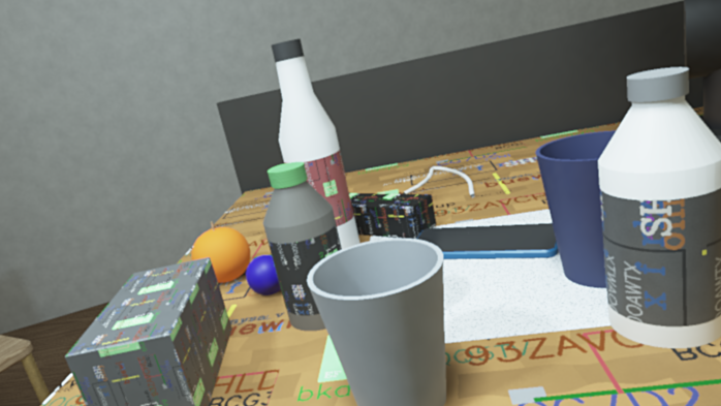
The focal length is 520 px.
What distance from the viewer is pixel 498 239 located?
0.516 meters

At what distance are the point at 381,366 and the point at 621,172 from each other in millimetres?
178

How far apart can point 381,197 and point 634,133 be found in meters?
0.340

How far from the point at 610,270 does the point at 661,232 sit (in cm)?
4.6

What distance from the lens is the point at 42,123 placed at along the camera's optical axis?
2456mm

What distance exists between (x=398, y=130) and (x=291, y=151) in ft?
1.425

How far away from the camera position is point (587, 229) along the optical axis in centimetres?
39.4

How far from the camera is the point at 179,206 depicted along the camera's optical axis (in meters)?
2.738

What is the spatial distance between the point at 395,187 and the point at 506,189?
6.93 inches

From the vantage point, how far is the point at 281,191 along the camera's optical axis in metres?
0.412

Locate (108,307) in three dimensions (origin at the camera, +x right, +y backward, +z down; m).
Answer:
(-0.186, -0.376, 0.077)

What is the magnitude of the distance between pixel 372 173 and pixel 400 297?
650mm

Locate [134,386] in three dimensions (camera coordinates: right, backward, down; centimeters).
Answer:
(-14.4, -32.5, 11.8)

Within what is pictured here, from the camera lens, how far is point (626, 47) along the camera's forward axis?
0.870 metres

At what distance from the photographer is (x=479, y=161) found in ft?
2.748

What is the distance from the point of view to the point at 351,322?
0.276 metres

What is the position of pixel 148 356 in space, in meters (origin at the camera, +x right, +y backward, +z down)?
(-0.133, -0.320, 0.097)

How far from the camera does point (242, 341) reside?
437 mm
